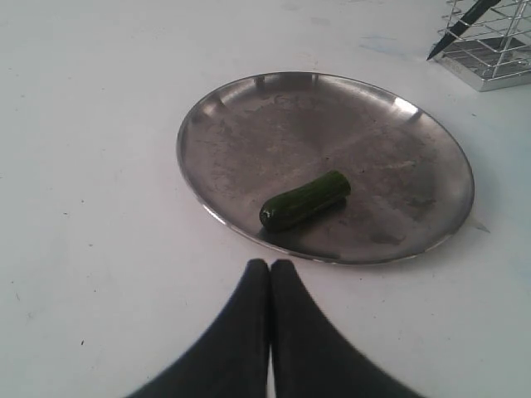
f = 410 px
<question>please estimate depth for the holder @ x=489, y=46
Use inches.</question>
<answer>Roughly 23.3 in</answer>
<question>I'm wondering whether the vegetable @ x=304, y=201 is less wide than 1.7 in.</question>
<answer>Yep</answer>
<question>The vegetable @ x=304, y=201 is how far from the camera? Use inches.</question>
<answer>Roughly 12.3 in</answer>
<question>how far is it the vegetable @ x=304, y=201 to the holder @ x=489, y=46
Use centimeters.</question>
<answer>Roughly 45.5 cm</answer>
